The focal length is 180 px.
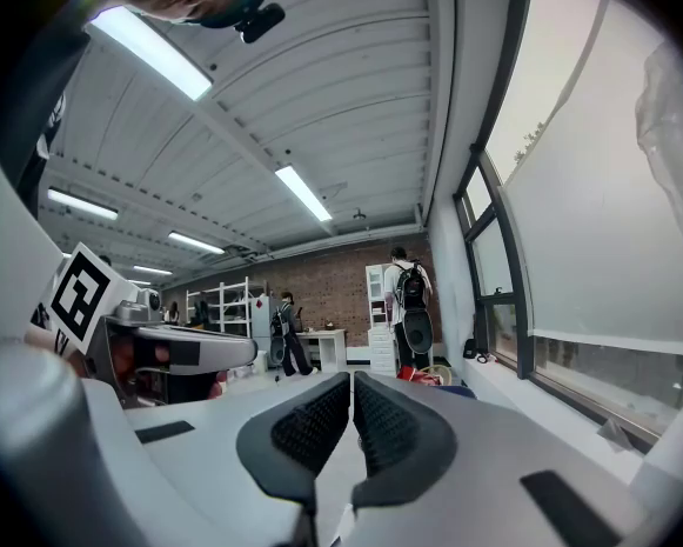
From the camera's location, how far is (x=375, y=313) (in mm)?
3373

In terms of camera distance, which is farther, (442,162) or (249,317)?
(249,317)

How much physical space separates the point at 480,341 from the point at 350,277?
2.770 metres

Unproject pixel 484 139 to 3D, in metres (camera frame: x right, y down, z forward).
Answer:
(1.439, -1.414, 1.266)

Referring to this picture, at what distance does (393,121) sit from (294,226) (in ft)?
9.372

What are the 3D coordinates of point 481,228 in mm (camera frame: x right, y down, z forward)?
(1631, -550, 1727)

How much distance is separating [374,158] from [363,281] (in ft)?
7.964

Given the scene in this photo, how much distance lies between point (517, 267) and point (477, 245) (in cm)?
94.5

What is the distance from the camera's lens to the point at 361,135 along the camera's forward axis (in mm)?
1790

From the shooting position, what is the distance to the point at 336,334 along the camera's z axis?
3.378 metres

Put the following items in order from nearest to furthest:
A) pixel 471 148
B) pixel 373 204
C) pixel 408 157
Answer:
pixel 471 148, pixel 408 157, pixel 373 204

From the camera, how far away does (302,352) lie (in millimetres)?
3231

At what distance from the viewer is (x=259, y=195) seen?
272.1 cm

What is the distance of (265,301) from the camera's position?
3806mm

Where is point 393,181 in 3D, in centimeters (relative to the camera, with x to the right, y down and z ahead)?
(80.9, -147.9, 262.4)

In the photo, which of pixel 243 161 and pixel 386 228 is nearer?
pixel 243 161

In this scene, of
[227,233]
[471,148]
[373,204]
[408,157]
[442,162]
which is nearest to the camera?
[471,148]

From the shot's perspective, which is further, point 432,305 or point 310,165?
point 432,305

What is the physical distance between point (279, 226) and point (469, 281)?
3.756 metres

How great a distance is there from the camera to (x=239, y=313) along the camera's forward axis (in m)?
4.345

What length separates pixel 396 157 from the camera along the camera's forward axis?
6.934 feet

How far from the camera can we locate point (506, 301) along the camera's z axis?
4.501 feet

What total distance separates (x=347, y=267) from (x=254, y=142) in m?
2.925
